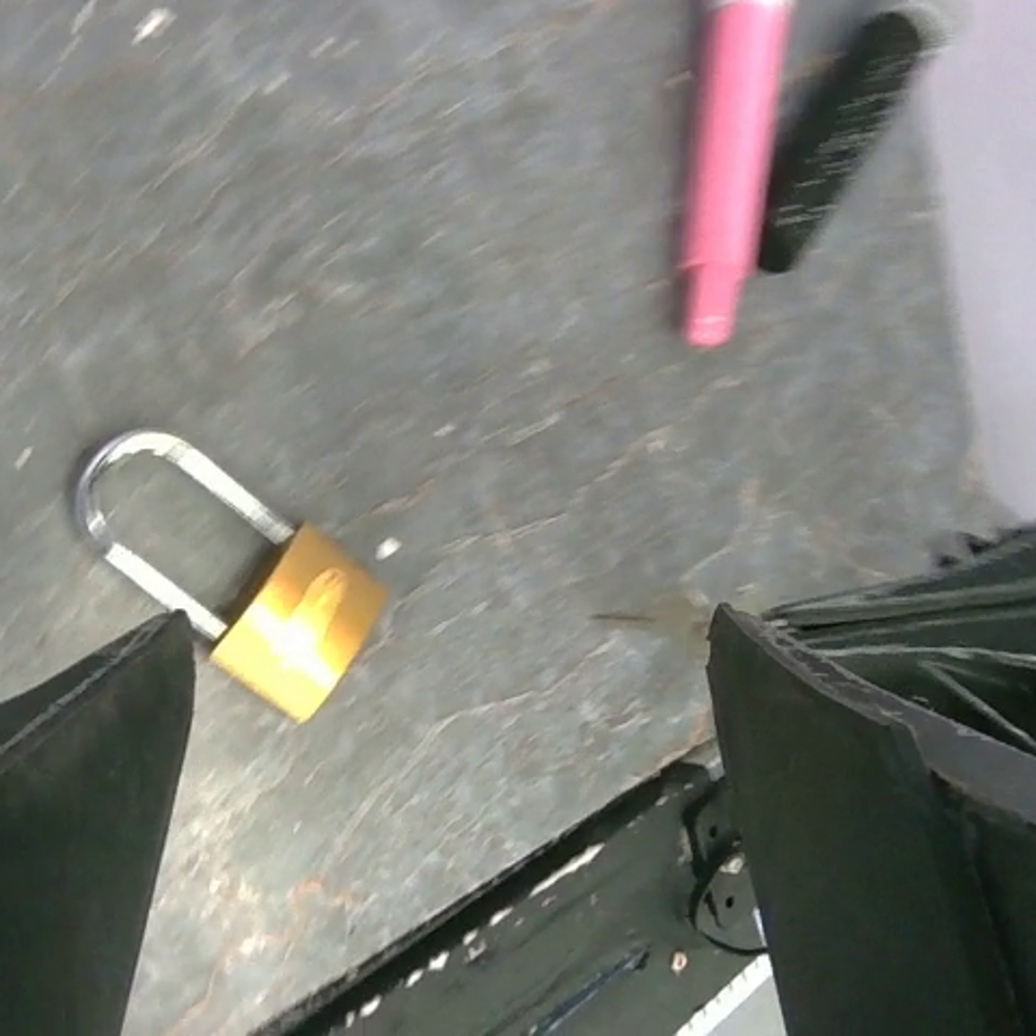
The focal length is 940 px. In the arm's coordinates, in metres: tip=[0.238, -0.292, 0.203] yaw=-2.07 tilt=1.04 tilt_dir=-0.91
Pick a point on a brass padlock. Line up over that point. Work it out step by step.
Brass padlock: at (294, 637)
Where the gripper would land: (124, 594)
Offset right in the picture ≈ 0.054 m
Offset up in the picture ≈ -0.017 m
Picture right, in the arm's axes = (cos(yaw), sin(yaw)) = (cos(-2.07), sin(-2.07)) = (-0.479, -0.878)
Picture up, in the arm's axes = (-sin(yaw), cos(yaw)) = (0.878, -0.479)
Move = offset right * picture right + offset up * picture up = 0.054 * (-0.479, -0.878) + (-0.017) * (0.878, -0.479) = (-0.041, -0.039) m
Goal = tip + move = (0.238, -0.292) + (-0.041, -0.039) = (0.197, -0.331) m
Distance to move = sqrt((-0.041)^2 + (-0.039)^2) = 0.057 m
Lined up before moving (within 0.02 m)? 0.057 >= 0.02, so no
